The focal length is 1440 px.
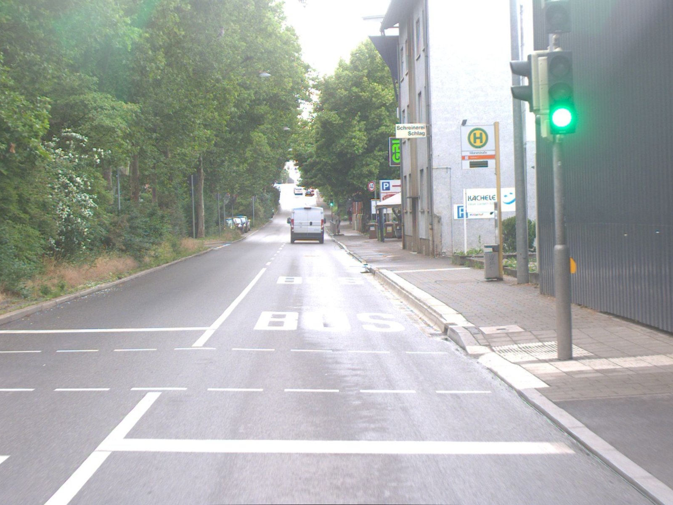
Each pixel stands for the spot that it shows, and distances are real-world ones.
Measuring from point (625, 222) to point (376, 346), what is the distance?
4.09m

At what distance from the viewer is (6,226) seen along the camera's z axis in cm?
2590

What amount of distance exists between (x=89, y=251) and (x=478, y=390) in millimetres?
20871

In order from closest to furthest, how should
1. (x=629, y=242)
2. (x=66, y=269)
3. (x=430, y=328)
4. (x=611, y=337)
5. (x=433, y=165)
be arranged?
(x=611, y=337), (x=629, y=242), (x=430, y=328), (x=66, y=269), (x=433, y=165)

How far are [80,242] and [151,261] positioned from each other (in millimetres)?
9408

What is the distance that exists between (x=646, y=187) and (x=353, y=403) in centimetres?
726

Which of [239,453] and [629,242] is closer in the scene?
[239,453]

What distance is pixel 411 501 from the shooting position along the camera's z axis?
811 cm

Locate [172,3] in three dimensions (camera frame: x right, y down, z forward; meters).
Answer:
(-4.50, -6.77, 39.47)

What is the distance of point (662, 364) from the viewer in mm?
14553

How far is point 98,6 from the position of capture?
3133 cm

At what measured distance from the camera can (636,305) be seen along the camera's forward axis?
19057 millimetres

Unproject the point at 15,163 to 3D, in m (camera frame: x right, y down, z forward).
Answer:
(-5.78, -1.60, 25.89)

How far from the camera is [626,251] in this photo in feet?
64.4

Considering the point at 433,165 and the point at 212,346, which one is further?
the point at 433,165

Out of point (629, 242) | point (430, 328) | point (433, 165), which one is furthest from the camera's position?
point (433, 165)

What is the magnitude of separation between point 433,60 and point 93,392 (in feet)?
139

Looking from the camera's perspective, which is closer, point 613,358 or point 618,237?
point 613,358

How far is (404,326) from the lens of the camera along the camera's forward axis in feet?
70.7

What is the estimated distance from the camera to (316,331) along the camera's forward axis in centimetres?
2009

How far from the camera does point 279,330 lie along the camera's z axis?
807 inches

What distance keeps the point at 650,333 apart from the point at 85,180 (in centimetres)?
1835

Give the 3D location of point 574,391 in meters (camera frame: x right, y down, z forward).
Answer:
(2.12, 1.22, 12.85)
